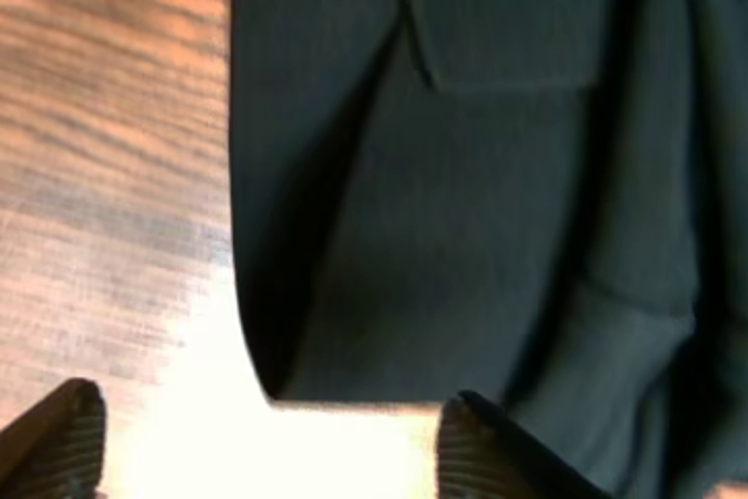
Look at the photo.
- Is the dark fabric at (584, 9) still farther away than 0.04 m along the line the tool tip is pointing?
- yes
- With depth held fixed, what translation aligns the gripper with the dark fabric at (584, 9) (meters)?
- 0.060 m to the right / 0.045 m up
